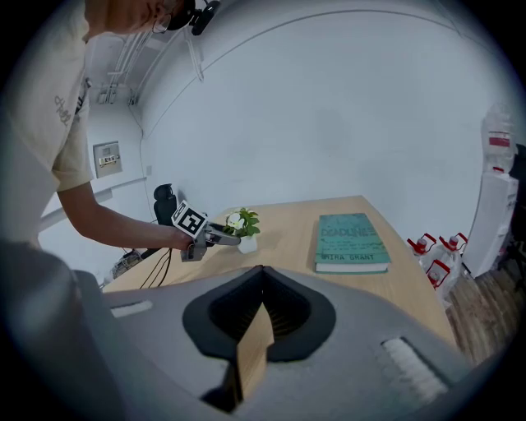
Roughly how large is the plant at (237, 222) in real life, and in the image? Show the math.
Physical span ≈ 9.8 cm
Edges: (227, 224), (258, 219)
Apparent span = √((258 − 227)² + (224 − 219)²) = 31 px
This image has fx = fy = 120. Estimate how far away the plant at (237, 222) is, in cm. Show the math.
Depth = focal length × physical span ÷ apparent span = 120 × 9.8 ÷ 31 = 37.9 cm
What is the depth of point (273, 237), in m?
0.455
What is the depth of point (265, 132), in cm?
75.4
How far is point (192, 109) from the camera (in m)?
0.908
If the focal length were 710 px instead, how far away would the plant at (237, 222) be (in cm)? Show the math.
Depth = focal length × physical span ÷ apparent span = 710 × 9.8 ÷ 31 = 224.5 cm
